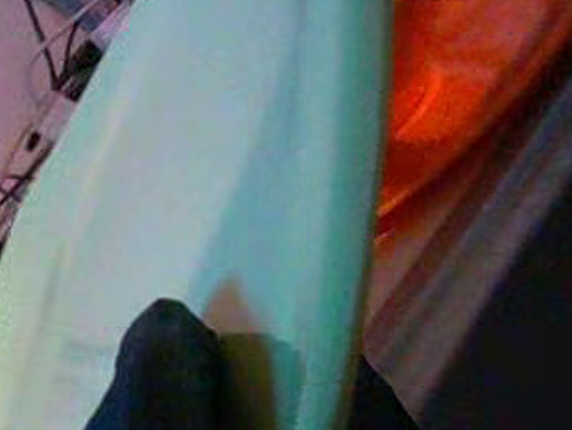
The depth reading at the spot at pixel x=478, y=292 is twenty-four centimetres.
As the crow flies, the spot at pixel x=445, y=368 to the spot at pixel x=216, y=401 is sixteen centimetres.
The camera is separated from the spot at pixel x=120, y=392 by seven centimetres.
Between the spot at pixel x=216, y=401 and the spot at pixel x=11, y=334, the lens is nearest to the spot at pixel x=216, y=401.
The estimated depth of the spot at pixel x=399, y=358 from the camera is twenty-three centimetres.
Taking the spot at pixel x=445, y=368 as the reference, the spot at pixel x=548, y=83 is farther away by eight centimetres.
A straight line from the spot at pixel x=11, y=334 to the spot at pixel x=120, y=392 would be eighteen centimetres long.
